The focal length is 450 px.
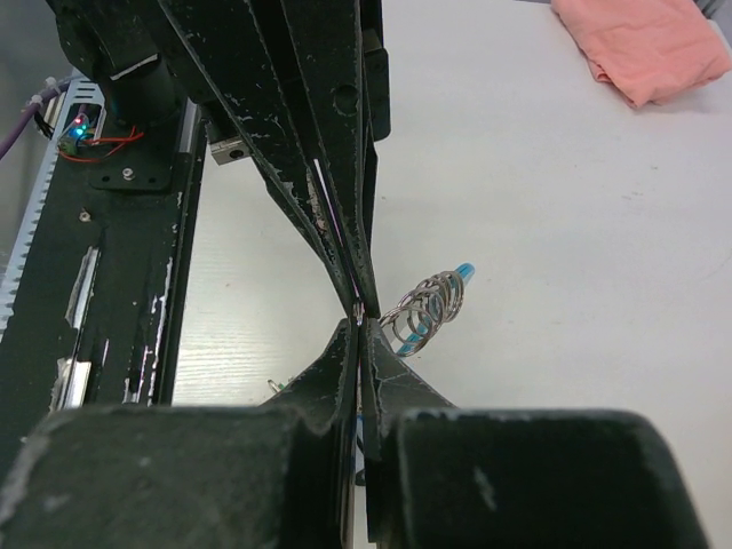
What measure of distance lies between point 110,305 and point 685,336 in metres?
0.507

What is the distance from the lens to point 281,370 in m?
0.352

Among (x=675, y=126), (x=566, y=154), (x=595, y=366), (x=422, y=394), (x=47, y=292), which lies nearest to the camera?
(x=422, y=394)

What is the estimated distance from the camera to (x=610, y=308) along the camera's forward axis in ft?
1.360

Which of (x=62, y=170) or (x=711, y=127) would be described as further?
(x=711, y=127)

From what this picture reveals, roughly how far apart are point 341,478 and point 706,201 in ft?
1.932

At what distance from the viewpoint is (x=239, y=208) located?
412mm

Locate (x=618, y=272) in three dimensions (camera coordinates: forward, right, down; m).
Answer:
(0.433, 0.247, -0.003)

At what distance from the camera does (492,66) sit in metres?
0.543

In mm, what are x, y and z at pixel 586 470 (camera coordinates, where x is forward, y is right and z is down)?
(31, 16, 14)

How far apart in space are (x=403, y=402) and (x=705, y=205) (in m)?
0.559

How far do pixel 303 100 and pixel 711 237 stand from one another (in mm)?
512

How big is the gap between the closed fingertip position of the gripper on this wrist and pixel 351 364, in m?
0.047

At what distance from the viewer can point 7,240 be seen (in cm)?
36.8

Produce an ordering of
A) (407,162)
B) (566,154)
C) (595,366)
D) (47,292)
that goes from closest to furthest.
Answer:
(47,292) < (595,366) < (407,162) < (566,154)

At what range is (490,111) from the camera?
0.509 meters

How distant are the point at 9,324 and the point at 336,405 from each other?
37.2cm

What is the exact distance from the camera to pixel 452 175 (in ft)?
1.510

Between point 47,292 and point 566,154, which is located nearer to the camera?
point 47,292

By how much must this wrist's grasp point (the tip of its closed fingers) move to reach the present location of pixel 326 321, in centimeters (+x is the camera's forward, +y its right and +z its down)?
(22.5, -3.1, 2.2)

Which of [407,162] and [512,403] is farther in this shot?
[407,162]

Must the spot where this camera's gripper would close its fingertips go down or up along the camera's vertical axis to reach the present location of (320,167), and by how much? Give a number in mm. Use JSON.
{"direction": "up", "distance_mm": 51}

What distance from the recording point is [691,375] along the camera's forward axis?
0.394 m

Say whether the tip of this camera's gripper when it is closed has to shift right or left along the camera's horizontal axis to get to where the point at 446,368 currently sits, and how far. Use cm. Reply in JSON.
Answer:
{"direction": "right", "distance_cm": 6.9}

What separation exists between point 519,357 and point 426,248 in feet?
0.416

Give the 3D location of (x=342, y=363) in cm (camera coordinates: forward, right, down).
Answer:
(10.2, -0.5, 2.0)

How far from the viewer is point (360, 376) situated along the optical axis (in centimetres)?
9.8
